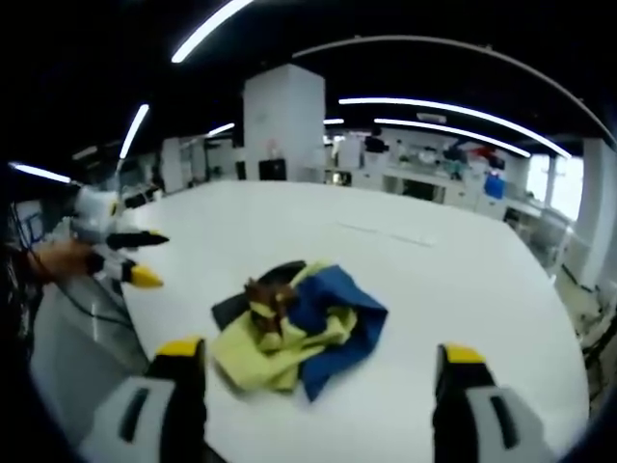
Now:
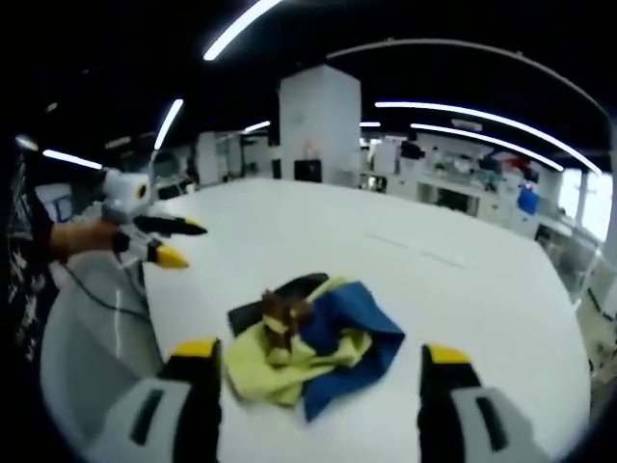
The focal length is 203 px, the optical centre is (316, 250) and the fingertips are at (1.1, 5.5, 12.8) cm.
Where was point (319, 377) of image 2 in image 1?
[313, 358]
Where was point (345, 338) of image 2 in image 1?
[332, 316]
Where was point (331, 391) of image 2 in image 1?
[327, 369]
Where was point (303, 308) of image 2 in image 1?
[288, 291]
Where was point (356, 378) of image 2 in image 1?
[348, 354]
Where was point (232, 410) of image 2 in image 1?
[227, 403]
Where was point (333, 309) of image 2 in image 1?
[316, 291]
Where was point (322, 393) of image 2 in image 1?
[319, 372]
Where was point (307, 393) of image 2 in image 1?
[303, 375]
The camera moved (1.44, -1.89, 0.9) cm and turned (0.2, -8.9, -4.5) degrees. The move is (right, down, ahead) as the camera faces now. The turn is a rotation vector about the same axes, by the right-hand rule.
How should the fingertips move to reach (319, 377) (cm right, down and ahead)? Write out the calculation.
In image 1: (313, 358)
Lens distortion: too large to triangulate
Estimated depth ≈ 18.7 cm
Right of the camera ≈ 0.3 cm
Down from the camera ≈ 13.6 cm
From the fingertips = (right, down, depth) - fingertips = (0.3, 13.6, 18.7) - (1.1, 5.5, 12.8) = (-0.8, 8.1, 5.9) cm
If I closed now, would that point be between the fingertips? no
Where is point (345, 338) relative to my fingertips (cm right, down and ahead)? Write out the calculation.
In image 1: (332, 316)
Lens distortion: too large to triangulate
Estimated depth ≈ 22.0 cm
Right of the camera ≈ 3.4 cm
Down from the camera ≈ 10.3 cm
From the fingertips = (right, down, depth) - fingertips = (3.4, 10.3, 22.0) - (1.1, 5.5, 12.8) = (2.3, 4.8, 9.2) cm
If I closed now, would that point be between the fingertips? no
